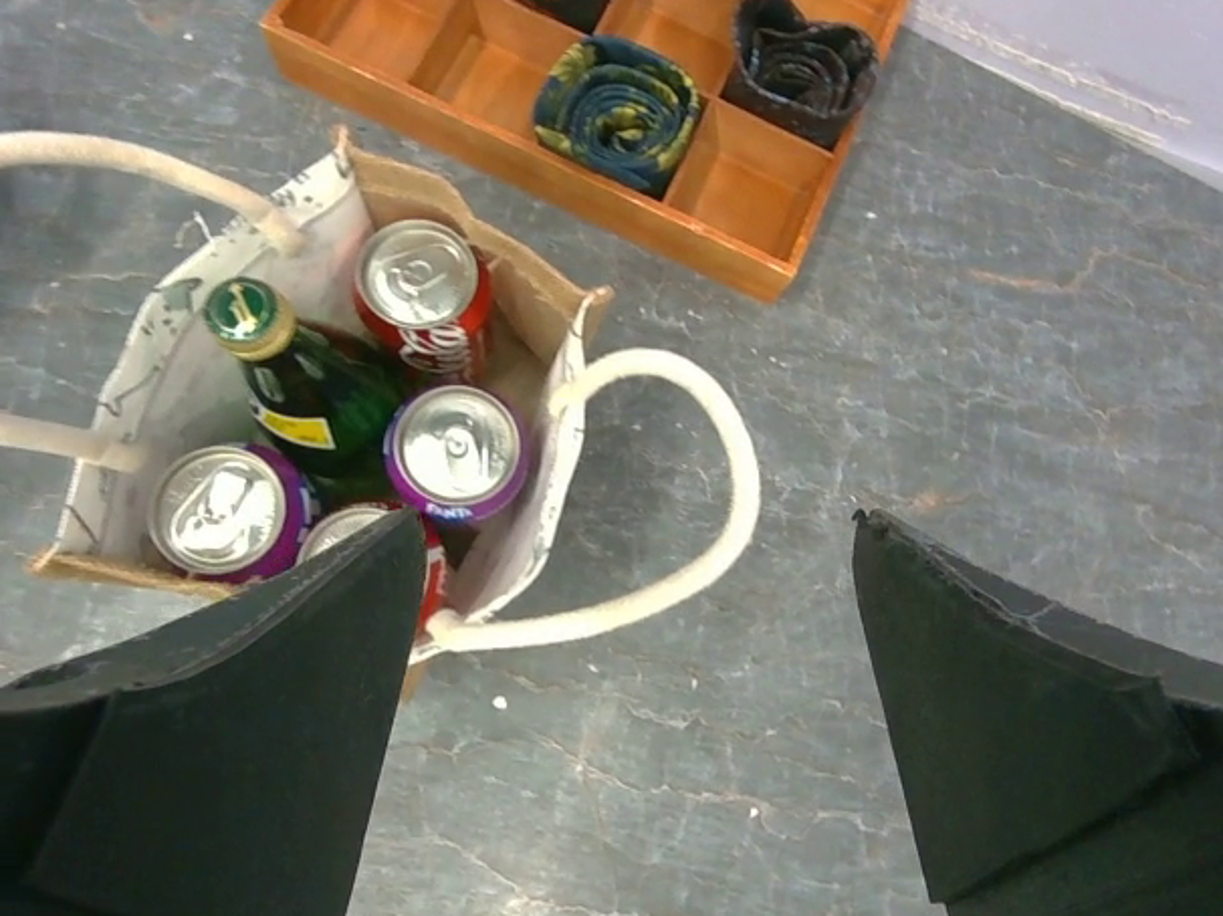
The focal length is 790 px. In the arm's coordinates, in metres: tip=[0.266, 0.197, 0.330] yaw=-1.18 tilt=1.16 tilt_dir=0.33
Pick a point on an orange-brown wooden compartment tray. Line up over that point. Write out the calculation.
Orange-brown wooden compartment tray: at (606, 204)
Going straight down, the gripper lands at: (561, 619)
Error right in the picture ≈ 0.018 m
Error up in the picture ≈ 0.245 m
Picture right, in the arm's axes = (cos(yaw), sin(yaw)) = (cos(-1.18), sin(-1.18)) = (0.381, -0.925)
Picture up, in the arm's axes = (-sin(yaw), cos(yaw)) = (0.925, 0.381)
Move = error right × picture right + error up × picture up = 0.018 × (0.381, -0.925) + 0.245 × (0.925, 0.381) = (0.233, 0.077) m
New position = tip + move = (0.266, 0.197) + (0.233, 0.077) = (0.499, 0.274) m
Length of the move = √(0.233² + 0.077²) = 0.245 m
Lined up already (within 0.02 m)? 0.245 ≥ 0.02, so no
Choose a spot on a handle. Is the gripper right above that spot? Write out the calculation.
Handle: at (745, 489)
Going straight down, the gripper lands at: (561, 619)
Error right in the picture ≈ 0.050 m
Error up in the picture ≈ 0.032 m
Picture right, in the arm's axes = (cos(yaw), sin(yaw)) = (cos(-1.18), sin(-1.18)) = (0.381, -0.925)
Picture up, in the arm's axes = (-sin(yaw), cos(yaw)) = (0.925, 0.381)
Move = error right × picture right + error up × picture up = 0.050 × (0.381, -0.925) + 0.032 × (0.925, 0.381) = (0.049, -0.034) m
New position = tip + move = (0.266, 0.197) + (0.049, -0.034) = (0.315, 0.163) m
Length of the move = √(0.049² + (-0.034)²) = 0.060 m
Lined up (within 0.02 m)? 0.060 ≥ 0.02, so no
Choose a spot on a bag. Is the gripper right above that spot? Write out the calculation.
Bag: at (142, 366)
Going straight down, the gripper lands at: (561, 619)
Error right in the picture ≈ -0.172 m
Error up in the picture ≈ 0.087 m
Picture right, in the arm's axes = (cos(yaw), sin(yaw)) = (cos(-1.18), sin(-1.18)) = (0.381, -0.925)
Picture up, in the arm's axes = (-sin(yaw), cos(yaw)) = (0.925, 0.381)
Move = error right × picture right + error up × picture up = -0.172 × (0.381, -0.925) + 0.087 × (0.925, 0.381) = (0.015, 0.192) m
New position = tip + move = (0.266, 0.197) + (0.015, 0.192) = (0.281, 0.389) m
Length of the move = √(0.015² + 0.192²) = 0.193 m
Lined up (within 0.02 m)? 0.193 ≥ 0.02, so no
